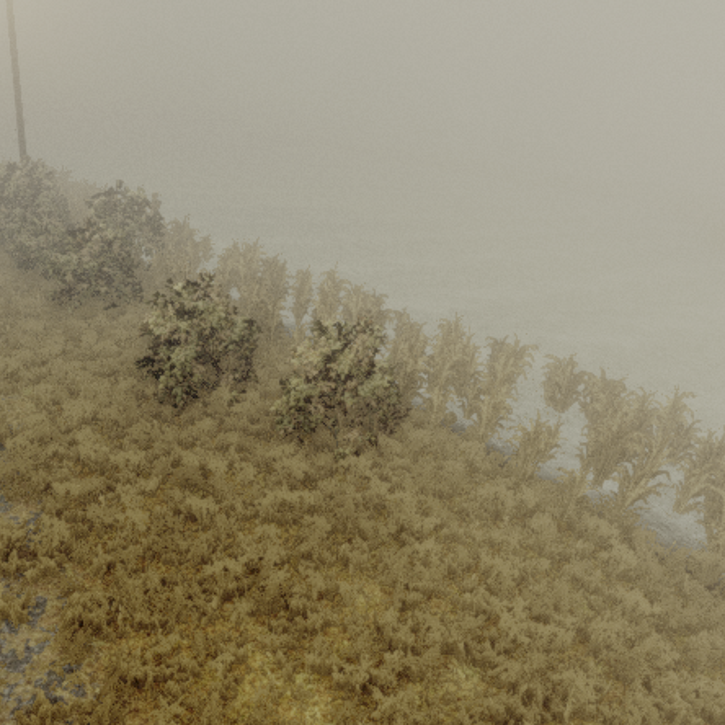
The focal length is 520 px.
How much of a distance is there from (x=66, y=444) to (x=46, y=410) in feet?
5.62

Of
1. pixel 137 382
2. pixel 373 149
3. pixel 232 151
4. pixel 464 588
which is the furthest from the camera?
pixel 373 149

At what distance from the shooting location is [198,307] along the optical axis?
37.1 ft

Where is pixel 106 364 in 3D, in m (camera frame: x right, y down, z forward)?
(-6.79, 0.05, 13.14)

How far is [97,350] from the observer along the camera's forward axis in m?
13.4

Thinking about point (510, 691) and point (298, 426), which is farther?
point (298, 426)

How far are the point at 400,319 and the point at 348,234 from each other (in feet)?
52.1

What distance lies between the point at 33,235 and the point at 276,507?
15.0 meters

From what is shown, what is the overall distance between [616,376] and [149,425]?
15.1 metres

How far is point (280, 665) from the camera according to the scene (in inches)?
282

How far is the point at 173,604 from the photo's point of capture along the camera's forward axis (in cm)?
736

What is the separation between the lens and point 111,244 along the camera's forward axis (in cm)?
1537

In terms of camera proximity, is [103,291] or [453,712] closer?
[453,712]

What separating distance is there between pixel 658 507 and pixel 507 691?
257 inches

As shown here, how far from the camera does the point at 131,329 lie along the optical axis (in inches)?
598

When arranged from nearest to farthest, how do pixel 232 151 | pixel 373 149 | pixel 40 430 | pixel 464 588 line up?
pixel 464 588, pixel 40 430, pixel 232 151, pixel 373 149

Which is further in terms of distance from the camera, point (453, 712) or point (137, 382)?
point (137, 382)

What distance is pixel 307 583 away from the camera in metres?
7.98

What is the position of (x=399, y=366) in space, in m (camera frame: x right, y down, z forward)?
(0.94, 0.09, 14.78)
